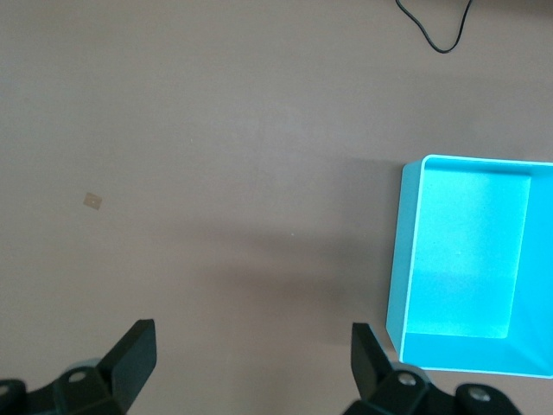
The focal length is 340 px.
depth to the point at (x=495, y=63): 550 mm
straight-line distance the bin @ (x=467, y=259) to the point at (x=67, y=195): 707 mm
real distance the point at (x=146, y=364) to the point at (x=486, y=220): 602 mm
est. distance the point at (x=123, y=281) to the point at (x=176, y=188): 194 mm
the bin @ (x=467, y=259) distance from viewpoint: 581 mm
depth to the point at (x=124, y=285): 594 mm
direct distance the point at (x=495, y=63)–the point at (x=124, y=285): 741 mm
